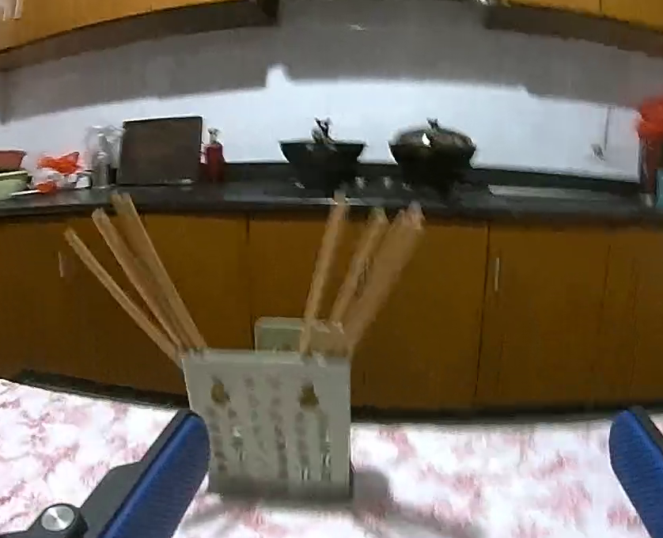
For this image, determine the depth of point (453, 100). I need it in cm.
Around 186.1 cm
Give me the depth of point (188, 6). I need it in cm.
Around 157.6 cm
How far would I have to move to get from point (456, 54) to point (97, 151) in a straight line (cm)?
Around 162.5 cm
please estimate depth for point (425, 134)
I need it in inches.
Around 62.1 in
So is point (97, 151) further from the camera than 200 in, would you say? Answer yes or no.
No
